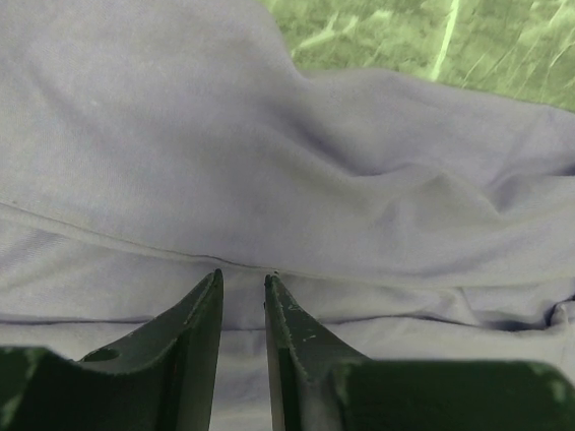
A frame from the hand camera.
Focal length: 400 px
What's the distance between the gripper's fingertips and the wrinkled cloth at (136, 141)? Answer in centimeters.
6.5 cm

